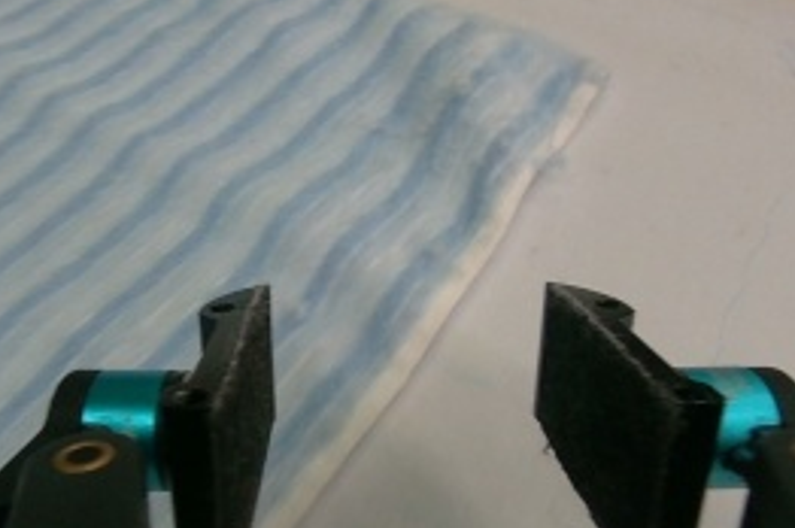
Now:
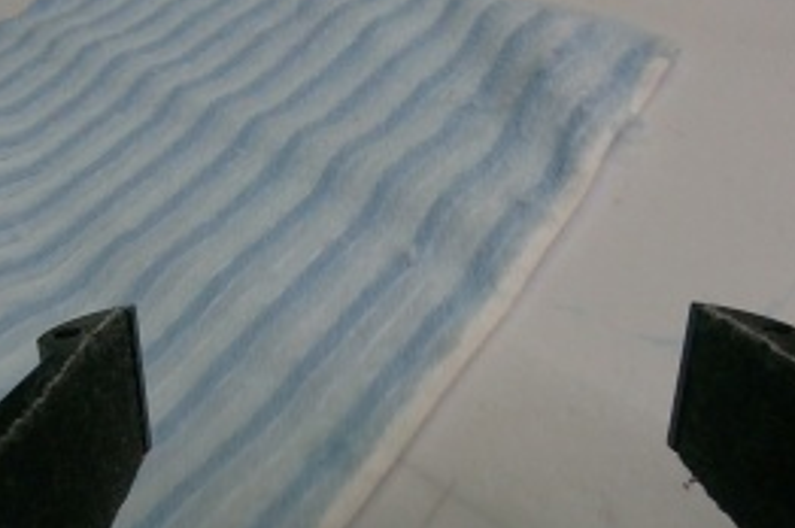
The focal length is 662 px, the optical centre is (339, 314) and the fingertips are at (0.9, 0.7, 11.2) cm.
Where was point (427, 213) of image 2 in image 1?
[320, 263]
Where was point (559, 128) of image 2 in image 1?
[475, 164]
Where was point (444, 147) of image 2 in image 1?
[347, 180]
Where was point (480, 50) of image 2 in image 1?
[396, 65]
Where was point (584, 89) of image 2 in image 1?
[504, 119]
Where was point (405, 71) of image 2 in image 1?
[311, 86]
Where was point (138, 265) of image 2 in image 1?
out of view
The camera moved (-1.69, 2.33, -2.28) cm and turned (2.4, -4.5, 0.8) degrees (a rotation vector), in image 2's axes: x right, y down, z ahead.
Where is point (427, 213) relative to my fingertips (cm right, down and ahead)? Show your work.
In image 1: (320, 263)
Lens distortion: small
With the camera's turn undone = (320, 263) rotated by (-2.4, 4.5, -0.8) degrees = (371, 291)
Shift in y = 291 − 213 = 78 px
Pixels from centre = 291 − 314 = -23 px
Depth = (focal length × move down − pixels from centre × move ahead) ÷ shift = (662 × 2.33 − (-23) × (-2.28)) ÷ 78 = (1542.46 − 52.44) ÷ 78 = 1490.02 ÷ 78 = 19.1 cm
Right of the camera = (x − centre x) × depth ÷ focal length = (427 − 339) × 19.1 ÷ 662 = 2.5 cm
Down from the camera = (y − centre y) × depth ÷ focal length = (213 − 314) × 19.1 ÷ 662 = -2.9 cm
Offset = (right, down, depth) − fingertips = (2.5, -2.9, 19.1) − (0.9, 0.7, 11.2) = (1.6, -3.6, 7.9) cm
Would the fingertips close on that exact spot? no
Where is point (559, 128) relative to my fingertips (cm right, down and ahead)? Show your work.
In image 1: (475, 164)
Lens distortion: small
With the camera's turn undone = (475, 164) rotated by (-2.4, 4.5, -0.8) degrees = (527, 188)
Shift in y = 188 − 128 = 60 px
Pixels from centre = 188 − 314 = -126 px
Depth = (focal length × move down − pixels from centre × move ahead) ÷ shift = (662 × 2.33 − (-126) × (-2.28)) ÷ 60 = (1542.46 − 287.28) ÷ 60 = 1255.18 ÷ 60 = 20.9 cm
Right of the camera = (x − centre x) × depth ÷ focal length = (559 − 339) × 20.9 ÷ 662 = 6.9 cm
Down from the camera = (y − centre y) × depth ÷ focal length = (128 − 314) × 20.9 ÷ 662 = -5.9 cm
Offset = (right, down, depth) − fingertips = (6.9, -5.9, 20.9) − (0.9, 0.7, 11.2) = (6.0, -6.6, 9.7) cm
Would the fingertips close on that exact spot? no
